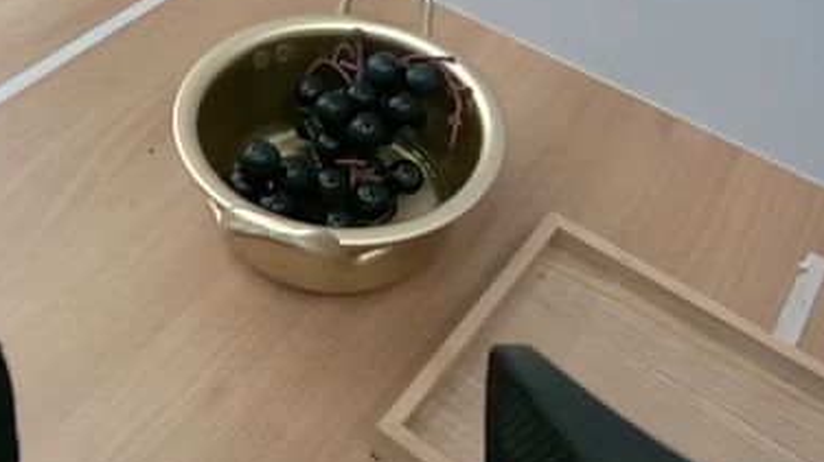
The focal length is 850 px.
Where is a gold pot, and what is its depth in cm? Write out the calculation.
Position in the image: (235, 99)
Opposite edges: (277, 20), (418, 266)
Size in pixels = √((418 − 277)² + (266 − 20)²) = 284 px
Physical size ≈ 15.7 cm
Distance = focal length × physical size ÷ size in pixels = 850 × 15.7 ÷ 284 = 47.0 cm
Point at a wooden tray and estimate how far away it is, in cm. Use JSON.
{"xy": [741, 403], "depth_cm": 39.5}
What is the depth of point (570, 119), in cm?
54.0
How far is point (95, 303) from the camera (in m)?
0.424
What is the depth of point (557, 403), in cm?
9.2
